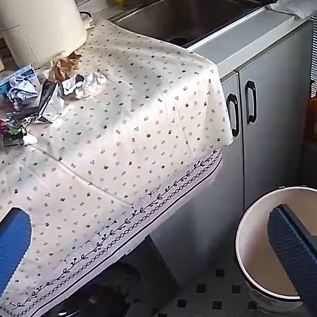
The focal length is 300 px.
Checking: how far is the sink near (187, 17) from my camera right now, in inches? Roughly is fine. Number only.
34
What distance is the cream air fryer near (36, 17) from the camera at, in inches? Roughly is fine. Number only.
24
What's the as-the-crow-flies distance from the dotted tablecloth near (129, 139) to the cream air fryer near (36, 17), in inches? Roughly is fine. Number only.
15
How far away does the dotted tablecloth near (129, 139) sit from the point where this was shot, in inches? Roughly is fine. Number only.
19
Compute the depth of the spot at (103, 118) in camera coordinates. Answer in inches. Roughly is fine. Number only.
20
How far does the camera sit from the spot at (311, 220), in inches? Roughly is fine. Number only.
24
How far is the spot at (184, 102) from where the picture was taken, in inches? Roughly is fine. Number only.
20
